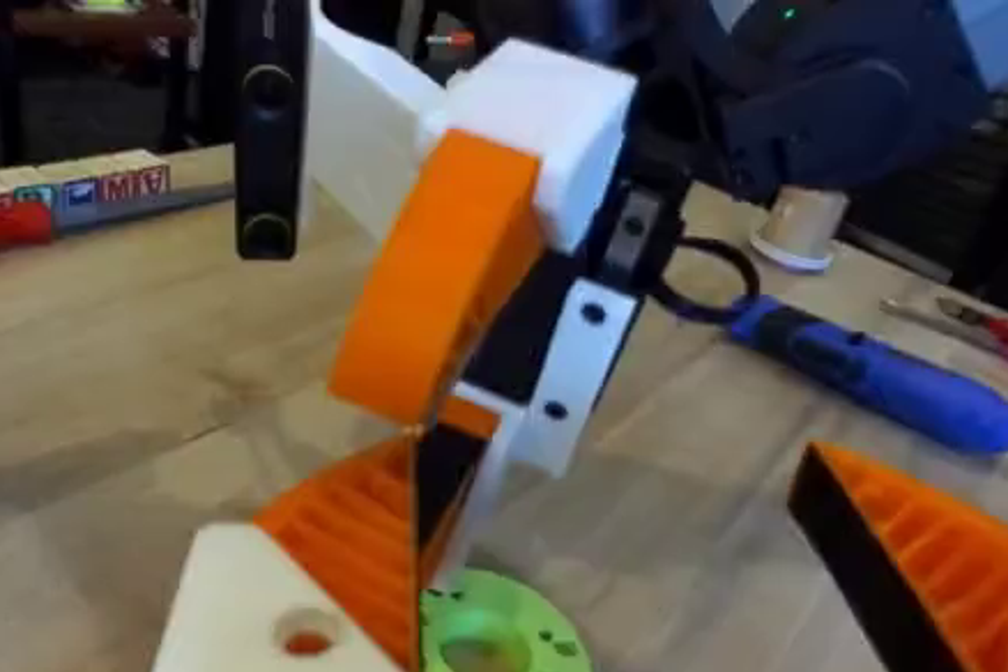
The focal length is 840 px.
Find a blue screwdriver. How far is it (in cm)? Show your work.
Position in the image: (928, 399)
Edge pixels: (883, 412), (911, 354)
Size in pixels = √((911 - 883)² + (412 - 354)²) = 64 px
Actual size ≈ 4.4 cm
Distance from the camera = focal length · actual size / size in pixels = 840 · 4.4 / 64 = 57.8 cm
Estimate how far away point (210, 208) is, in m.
0.65
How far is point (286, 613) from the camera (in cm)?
11.3
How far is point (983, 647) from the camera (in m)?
0.11
